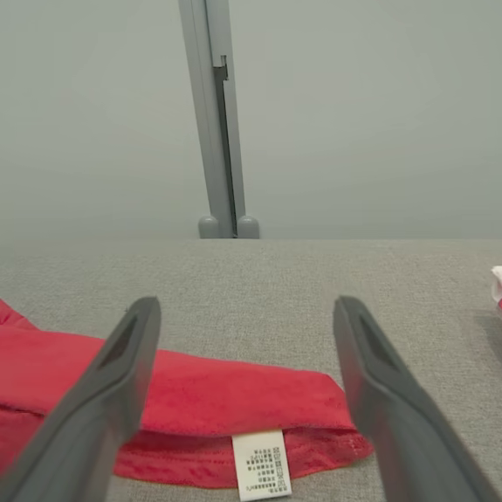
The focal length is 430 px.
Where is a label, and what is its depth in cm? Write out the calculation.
Pixel: (261, 464)
Edge pixels: (256, 433), (266, 499)
Size in pixels = sqrt((266 - 256)**2 + (499 - 433)**2) = 67 px
Physical size ~ 3.1 cm
Distance from the camera = focal length * physical size / size in pixels = 430 * 3.1 / 67 = 19.9 cm
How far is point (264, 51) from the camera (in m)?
0.635
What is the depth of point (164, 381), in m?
0.226
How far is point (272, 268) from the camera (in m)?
0.394
